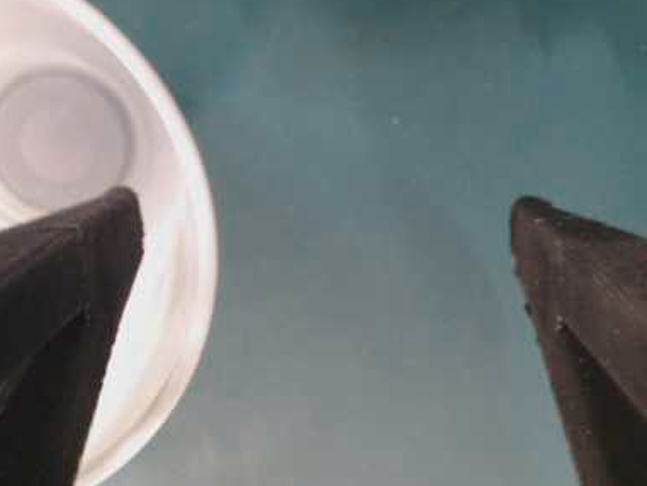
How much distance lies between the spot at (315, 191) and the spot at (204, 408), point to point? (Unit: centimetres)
~5.2 centimetres
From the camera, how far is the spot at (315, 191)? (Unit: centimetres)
~21.7 centimetres
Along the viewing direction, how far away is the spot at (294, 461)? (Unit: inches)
~9.2 inches
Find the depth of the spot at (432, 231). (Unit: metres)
~0.219 metres
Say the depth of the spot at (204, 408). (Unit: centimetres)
~23.0 centimetres
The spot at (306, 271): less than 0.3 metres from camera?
yes
